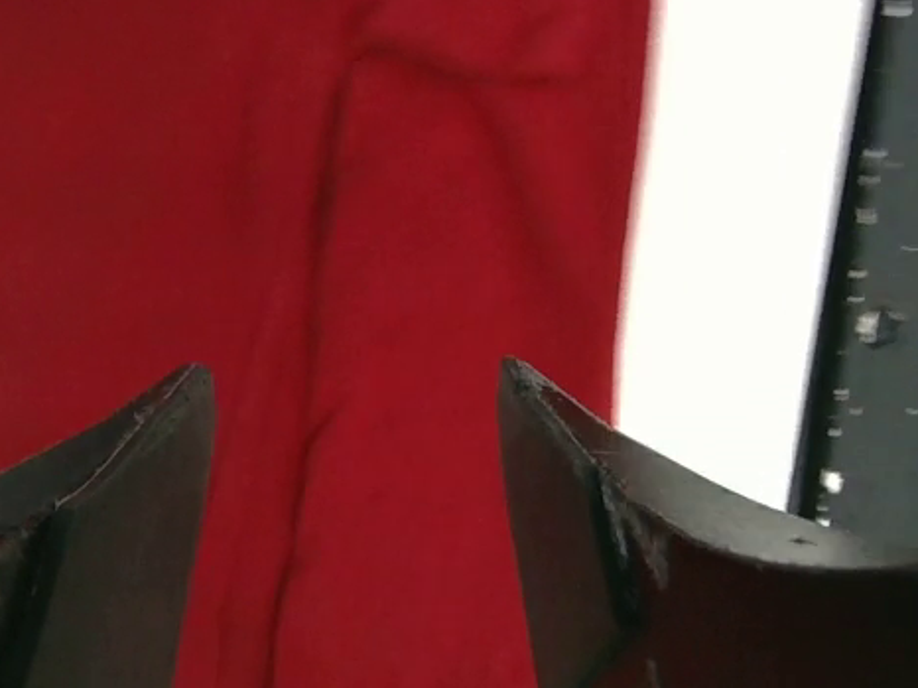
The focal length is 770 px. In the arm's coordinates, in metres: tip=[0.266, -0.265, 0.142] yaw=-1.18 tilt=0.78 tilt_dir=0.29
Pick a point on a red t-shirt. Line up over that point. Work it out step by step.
Red t-shirt: pixel (298, 105)
Going straight down, the gripper lands at: (324, 304)
Gap right in the image ~ -0.008 m
Gap up in the image ~ 0.068 m
Image right, in the arm's axes = (cos(yaw), sin(yaw)) = (cos(-1.18), sin(-1.18)) = (0.381, -0.925)
Image up, in the arm's axes = (-sin(yaw), cos(yaw)) = (0.925, 0.381)
Move = gap right * image right + gap up * image up = -0.008 * (0.381, -0.925) + 0.068 * (0.925, 0.381) = (0.060, 0.033) m
Target = tip + move = (0.266, -0.265) + (0.060, 0.033) = (0.326, -0.232) m
Length of the move = sqrt(0.060**2 + 0.033**2) = 0.068 m
Lined up before the move (within 0.02 m)? 0.068 >= 0.02, so no
